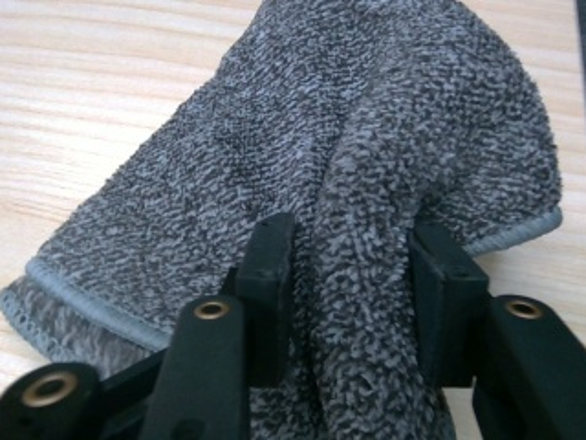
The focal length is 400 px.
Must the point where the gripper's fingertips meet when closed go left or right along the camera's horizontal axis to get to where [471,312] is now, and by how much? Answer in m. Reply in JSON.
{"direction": "right", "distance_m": 0.018}

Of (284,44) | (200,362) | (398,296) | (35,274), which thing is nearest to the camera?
(200,362)

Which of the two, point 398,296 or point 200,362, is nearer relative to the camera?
point 200,362

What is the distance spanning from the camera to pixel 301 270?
0.295 ft

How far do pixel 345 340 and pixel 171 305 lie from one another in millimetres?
43

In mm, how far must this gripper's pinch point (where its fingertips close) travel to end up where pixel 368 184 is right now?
33

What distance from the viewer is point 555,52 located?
0.16m

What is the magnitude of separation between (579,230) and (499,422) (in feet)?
0.30

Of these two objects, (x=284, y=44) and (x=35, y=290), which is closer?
(x=35, y=290)

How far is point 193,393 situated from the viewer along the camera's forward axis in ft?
0.17

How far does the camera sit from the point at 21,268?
0.13m

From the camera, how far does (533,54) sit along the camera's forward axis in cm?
15.7

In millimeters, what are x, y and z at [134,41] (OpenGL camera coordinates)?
(-68, 77, -174)

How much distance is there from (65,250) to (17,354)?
0.04m

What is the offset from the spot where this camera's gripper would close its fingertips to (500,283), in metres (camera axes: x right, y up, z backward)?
(0.050, -0.013, -0.007)

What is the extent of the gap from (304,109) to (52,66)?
0.402 feet

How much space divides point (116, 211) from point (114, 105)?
0.232 ft

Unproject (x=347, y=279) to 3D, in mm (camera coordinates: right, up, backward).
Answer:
(11, -12, -77)

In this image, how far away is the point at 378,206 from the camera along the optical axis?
81mm

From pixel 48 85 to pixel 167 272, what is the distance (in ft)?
0.39

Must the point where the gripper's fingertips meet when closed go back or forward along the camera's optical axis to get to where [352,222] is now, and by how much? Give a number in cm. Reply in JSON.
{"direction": "back", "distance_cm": 3.2}

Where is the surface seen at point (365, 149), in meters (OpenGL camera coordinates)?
(0.015, 0.015, -0.084)

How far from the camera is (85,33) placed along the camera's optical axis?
177 mm

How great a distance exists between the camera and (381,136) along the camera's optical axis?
0.08 metres

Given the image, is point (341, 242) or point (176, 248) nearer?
point (341, 242)

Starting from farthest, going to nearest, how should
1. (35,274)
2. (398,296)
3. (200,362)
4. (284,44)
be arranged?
(284,44)
(35,274)
(398,296)
(200,362)

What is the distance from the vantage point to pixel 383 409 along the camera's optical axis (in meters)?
0.07
